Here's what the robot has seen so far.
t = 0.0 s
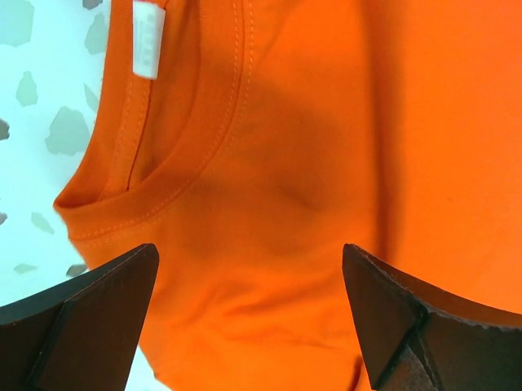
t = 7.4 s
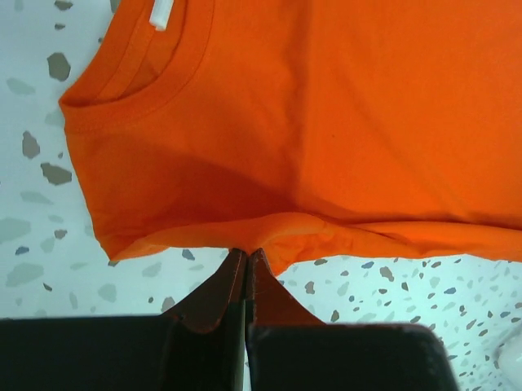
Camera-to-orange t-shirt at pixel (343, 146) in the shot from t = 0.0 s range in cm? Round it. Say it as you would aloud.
sixteen centimetres
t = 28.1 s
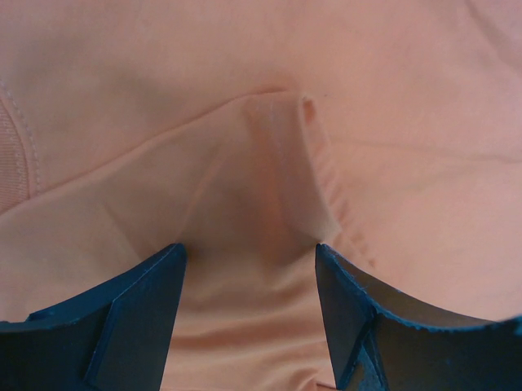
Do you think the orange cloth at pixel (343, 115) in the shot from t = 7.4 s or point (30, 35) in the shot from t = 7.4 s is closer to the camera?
point (30, 35) in the shot from t = 7.4 s
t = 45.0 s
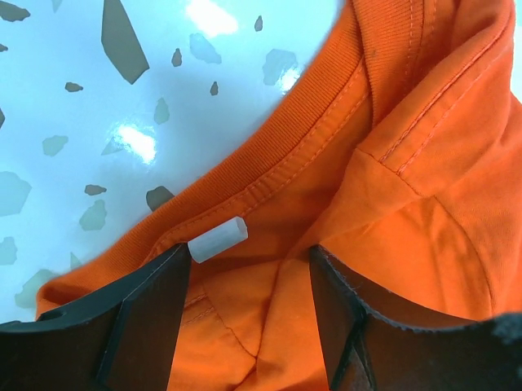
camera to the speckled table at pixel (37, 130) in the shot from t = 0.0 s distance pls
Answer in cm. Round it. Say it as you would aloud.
sixteen centimetres
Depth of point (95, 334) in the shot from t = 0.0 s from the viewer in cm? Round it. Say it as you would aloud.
nine centimetres
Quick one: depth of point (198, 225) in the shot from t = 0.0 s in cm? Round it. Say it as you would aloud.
eighteen centimetres
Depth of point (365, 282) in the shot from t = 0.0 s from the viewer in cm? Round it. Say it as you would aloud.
twelve centimetres
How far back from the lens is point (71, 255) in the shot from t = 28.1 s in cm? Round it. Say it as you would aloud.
fourteen centimetres
